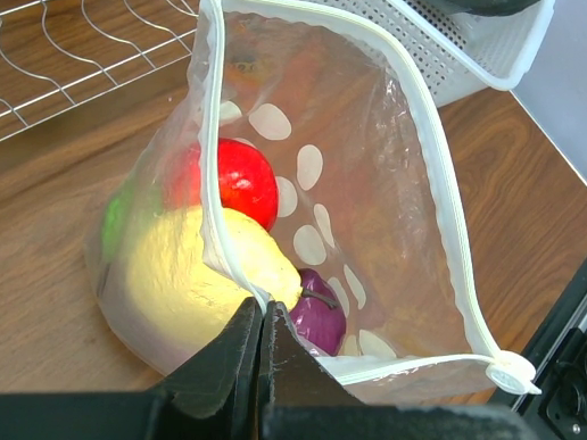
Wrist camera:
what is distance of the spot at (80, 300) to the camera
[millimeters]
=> 338 mm.
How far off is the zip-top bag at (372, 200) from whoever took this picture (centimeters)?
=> 26.1 cm.
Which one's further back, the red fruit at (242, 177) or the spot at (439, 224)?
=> The red fruit at (242, 177).
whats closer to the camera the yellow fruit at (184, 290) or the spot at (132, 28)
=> The yellow fruit at (184, 290).
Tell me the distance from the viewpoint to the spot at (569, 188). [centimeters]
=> 61.8 cm.
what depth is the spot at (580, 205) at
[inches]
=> 24.2 in.
